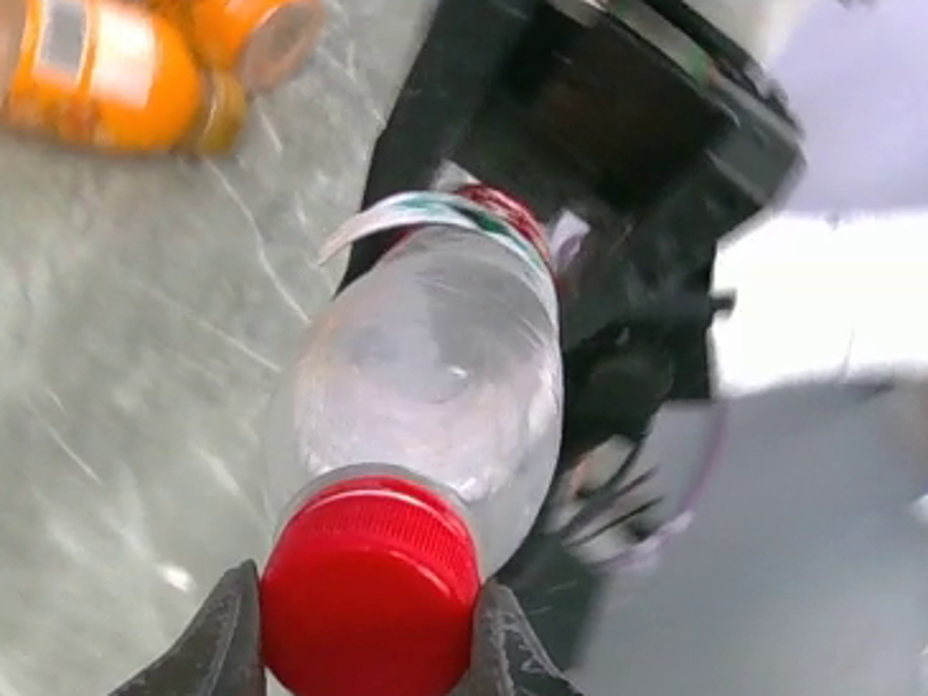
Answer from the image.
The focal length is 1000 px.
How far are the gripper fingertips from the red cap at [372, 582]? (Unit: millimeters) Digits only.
20
